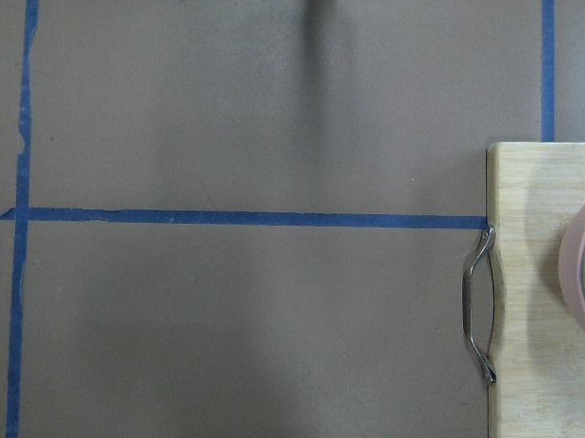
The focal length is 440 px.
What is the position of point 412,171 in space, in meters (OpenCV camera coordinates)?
(0.092, -0.037, 0.335)

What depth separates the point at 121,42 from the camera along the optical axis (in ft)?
1.092

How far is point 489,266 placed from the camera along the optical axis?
13.08 inches

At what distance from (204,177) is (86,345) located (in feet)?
0.503

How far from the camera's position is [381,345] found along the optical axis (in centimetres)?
33.2

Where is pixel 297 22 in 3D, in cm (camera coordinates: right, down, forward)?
(0.4, -15.2, 33.6)

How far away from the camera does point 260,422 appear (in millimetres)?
329

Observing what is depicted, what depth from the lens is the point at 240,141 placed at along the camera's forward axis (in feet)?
1.092

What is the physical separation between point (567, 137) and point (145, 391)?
37.6 cm

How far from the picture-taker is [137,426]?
327 millimetres

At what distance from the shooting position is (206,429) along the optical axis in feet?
1.076

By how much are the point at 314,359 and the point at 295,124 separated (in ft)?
0.589

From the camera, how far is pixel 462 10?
1.109 ft

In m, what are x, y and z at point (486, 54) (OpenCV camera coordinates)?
(0.150, -0.128, 0.338)

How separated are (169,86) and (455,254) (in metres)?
0.253

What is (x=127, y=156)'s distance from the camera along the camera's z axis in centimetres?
33.1

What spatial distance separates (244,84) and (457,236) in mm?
201

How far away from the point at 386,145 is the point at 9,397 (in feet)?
1.119
